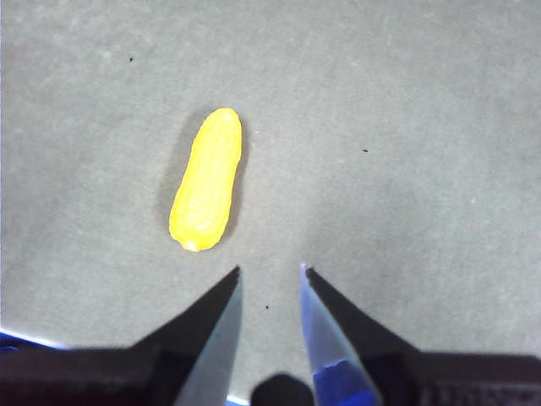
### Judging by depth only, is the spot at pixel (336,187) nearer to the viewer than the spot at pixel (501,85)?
yes

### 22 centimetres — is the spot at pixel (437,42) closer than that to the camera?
no

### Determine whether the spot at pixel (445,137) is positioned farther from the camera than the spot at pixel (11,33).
yes

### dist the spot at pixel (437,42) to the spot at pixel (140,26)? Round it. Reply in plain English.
Estimated: 35 centimetres.

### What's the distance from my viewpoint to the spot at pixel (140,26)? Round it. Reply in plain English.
Its depth is about 39 centimetres.

